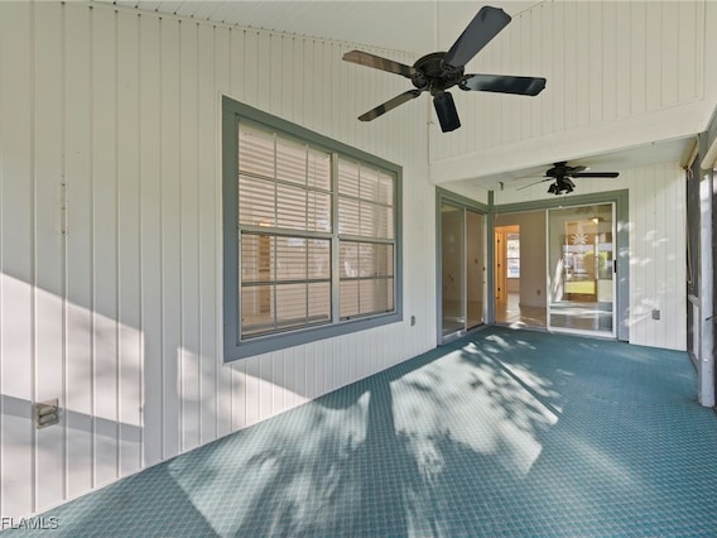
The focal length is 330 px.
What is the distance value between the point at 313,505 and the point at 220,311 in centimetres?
141

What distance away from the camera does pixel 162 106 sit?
2.22 m

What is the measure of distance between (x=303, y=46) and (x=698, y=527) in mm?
4135

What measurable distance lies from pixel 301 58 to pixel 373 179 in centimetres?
138

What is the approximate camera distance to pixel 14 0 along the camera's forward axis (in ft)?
5.66

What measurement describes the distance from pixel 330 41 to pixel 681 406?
15.0 ft

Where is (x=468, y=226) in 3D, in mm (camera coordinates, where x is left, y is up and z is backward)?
(-2038, 775, -5963)

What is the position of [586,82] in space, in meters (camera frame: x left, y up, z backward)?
(-2.42, 1.97, -3.39)

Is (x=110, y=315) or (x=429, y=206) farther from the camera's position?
(x=429, y=206)

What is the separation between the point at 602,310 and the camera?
516 cm

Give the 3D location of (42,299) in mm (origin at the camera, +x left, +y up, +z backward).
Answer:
(1628, -160, -1804)

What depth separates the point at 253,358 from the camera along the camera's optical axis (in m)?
2.66

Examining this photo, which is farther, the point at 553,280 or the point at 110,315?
the point at 553,280

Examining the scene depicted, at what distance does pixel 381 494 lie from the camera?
1.80m

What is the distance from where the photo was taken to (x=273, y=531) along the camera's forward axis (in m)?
1.59

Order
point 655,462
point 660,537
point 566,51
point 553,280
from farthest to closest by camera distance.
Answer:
point 553,280 > point 566,51 > point 655,462 > point 660,537

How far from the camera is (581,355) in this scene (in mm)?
4206

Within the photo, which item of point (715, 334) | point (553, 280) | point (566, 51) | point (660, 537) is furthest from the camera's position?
point (553, 280)

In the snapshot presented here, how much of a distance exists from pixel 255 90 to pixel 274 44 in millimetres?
473

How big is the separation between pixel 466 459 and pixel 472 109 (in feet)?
13.3

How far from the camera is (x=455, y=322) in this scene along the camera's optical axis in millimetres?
5572

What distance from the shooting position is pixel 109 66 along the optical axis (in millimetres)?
2009

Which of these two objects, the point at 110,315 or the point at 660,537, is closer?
the point at 660,537
